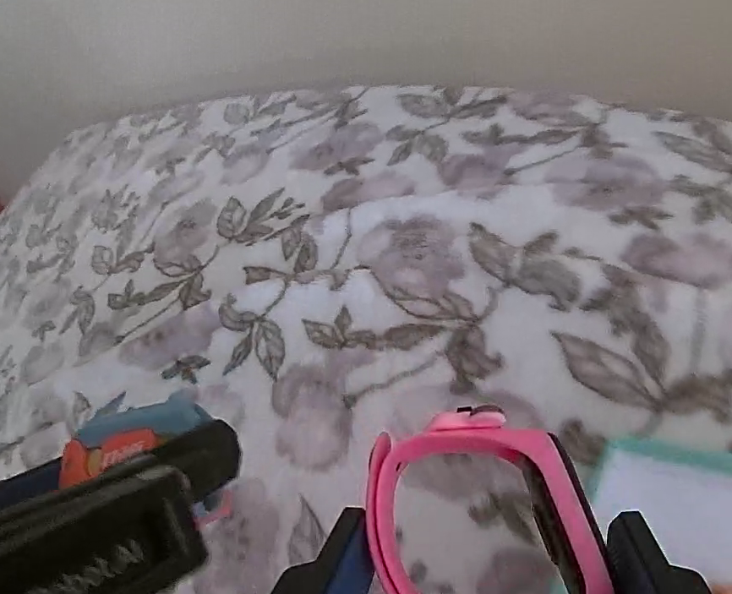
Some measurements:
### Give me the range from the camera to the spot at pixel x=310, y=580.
About 8.0 cm from the camera.

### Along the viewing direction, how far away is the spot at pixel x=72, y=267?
Roughly 45.4 cm.

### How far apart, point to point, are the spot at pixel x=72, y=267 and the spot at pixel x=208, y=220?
Just about 17.1 cm.

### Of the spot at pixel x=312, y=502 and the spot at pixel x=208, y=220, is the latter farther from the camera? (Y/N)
Y

